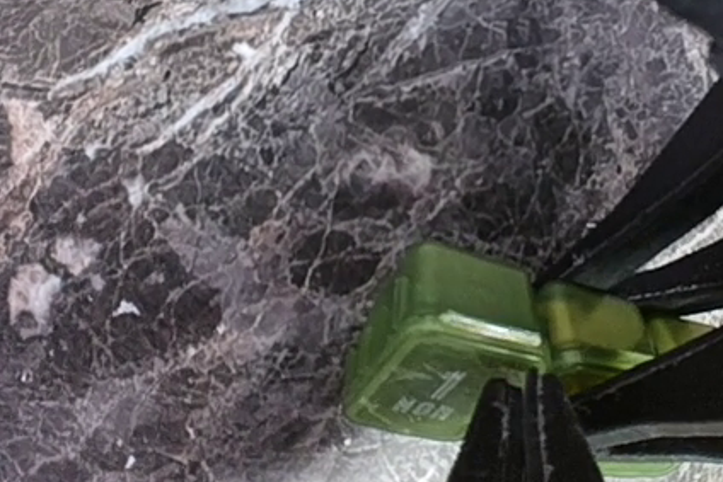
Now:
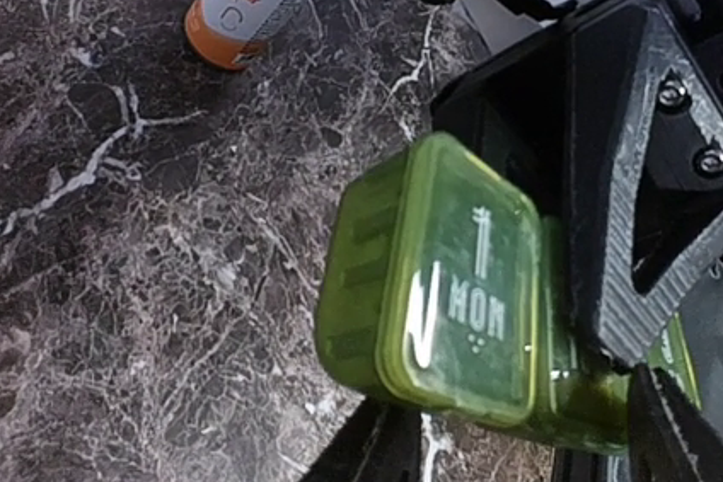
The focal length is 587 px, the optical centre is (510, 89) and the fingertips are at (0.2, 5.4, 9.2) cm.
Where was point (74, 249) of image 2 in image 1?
[538, 34]
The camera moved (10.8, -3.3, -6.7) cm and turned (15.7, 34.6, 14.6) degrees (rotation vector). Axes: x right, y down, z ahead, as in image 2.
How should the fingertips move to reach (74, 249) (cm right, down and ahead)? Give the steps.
Same point in image 1: (538, 34)
Lens distortion: too large to triangulate
Depth ≈ 19.7 cm
Right of the camera ≈ -18.8 cm
Down from the camera ≈ 6.9 cm
Offset = (right, down, depth) - fingertips = (-18.8, 6.9, 19.7) - (0.2, 5.4, 9.2) = (-19.0, 1.5, 10.5) cm
Between the fingers? no
